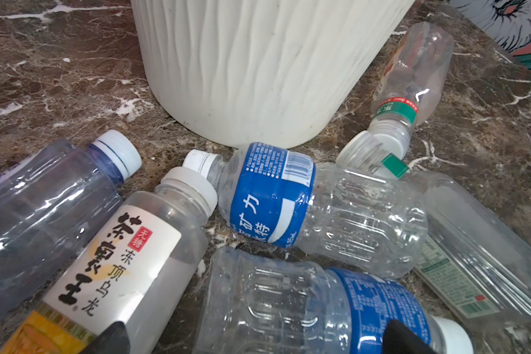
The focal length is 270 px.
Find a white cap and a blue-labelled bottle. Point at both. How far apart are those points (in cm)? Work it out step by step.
White cap: pixel (113, 144), depth ≈ 17.8 cm
Blue-labelled bottle: pixel (352, 216), depth ≈ 16.1 cm
Offset across the image ≈ 15.8 cm
Depth offset = 17.8 − 16.1 = 1.7 cm
Distance = √(offset across the image² + depth offset²) = √(15.8² + 1.7²) = 15.9 cm
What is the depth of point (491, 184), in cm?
31.1
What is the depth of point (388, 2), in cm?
16.0
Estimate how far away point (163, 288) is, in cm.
13.5
